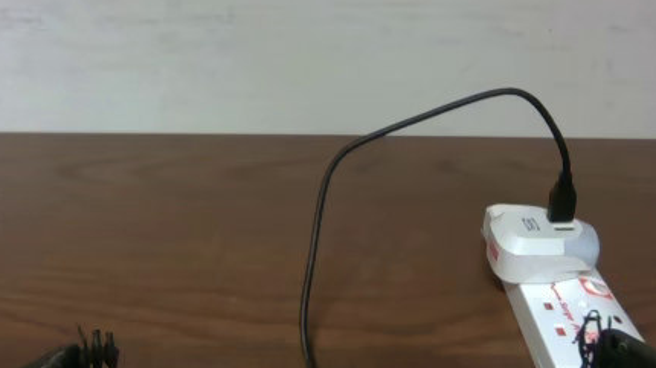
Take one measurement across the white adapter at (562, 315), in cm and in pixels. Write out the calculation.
Actual size ~ 6.1 cm
Edges: (522, 333), (612, 295)
Size in the image = sqrt((612 - 522)**2 + (333 - 295)**2) = 98 px
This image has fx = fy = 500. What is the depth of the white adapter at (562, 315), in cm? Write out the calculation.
Distance from the camera = focal length * actual size / size in the image = 500 * 6.1 / 98 = 31.1 cm
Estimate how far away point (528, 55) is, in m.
0.56
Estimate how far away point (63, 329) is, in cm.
33.9
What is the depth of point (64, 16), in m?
0.57
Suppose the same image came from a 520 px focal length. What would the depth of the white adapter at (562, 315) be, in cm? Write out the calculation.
Distance from the camera = focal length * actual size / size in the image = 520 * 6.1 / 98 = 32.4 cm
